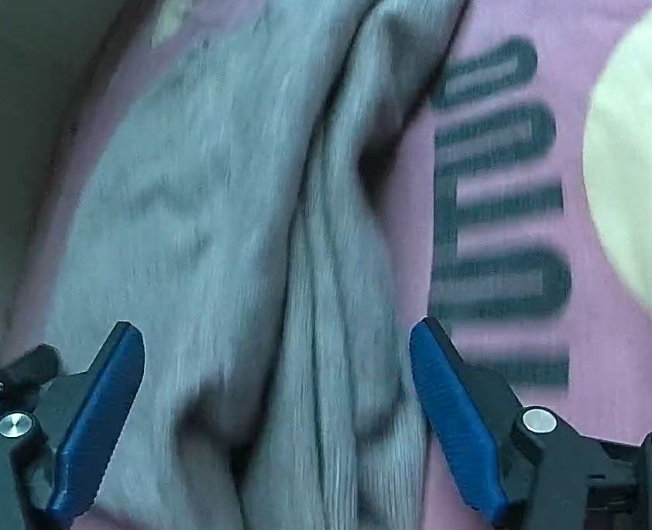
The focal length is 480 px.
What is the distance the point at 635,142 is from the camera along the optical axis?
0.099 m

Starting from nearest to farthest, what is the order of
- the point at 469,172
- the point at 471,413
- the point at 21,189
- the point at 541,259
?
the point at 471,413 → the point at 541,259 → the point at 469,172 → the point at 21,189

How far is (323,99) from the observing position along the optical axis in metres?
0.145

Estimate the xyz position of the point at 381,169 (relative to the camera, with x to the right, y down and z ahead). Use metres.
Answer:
(0.020, -0.034, 0.168)

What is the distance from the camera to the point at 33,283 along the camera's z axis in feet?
2.493

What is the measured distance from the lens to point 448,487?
0.114 meters

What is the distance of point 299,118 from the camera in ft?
0.464

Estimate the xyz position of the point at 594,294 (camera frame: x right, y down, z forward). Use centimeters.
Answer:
(6.4, 0.9, 10.1)

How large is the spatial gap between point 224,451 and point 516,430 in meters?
0.092

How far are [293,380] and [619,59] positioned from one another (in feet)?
0.415

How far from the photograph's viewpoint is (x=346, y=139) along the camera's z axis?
142mm

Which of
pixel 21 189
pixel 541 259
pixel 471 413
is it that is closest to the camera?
pixel 471 413

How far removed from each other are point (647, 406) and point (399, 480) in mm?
64

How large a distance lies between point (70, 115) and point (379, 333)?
1117mm

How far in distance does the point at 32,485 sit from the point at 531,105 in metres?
0.150

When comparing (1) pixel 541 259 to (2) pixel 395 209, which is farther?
(2) pixel 395 209

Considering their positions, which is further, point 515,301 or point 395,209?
point 395,209

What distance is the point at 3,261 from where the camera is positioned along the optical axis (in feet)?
3.040

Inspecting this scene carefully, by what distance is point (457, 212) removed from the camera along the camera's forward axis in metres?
0.138

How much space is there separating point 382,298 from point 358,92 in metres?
0.065

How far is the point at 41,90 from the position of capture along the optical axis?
1044 mm

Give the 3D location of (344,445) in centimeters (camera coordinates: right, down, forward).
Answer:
(0.5, 4.7, 12.0)

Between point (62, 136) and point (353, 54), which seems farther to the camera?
point (62, 136)
